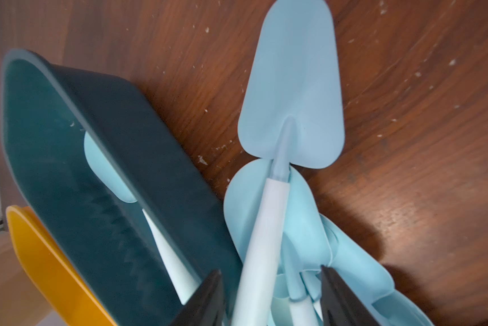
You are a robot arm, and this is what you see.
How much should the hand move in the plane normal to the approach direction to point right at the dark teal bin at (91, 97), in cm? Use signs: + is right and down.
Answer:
[-12.1, -7.1]
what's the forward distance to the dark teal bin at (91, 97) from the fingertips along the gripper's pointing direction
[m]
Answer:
0.075
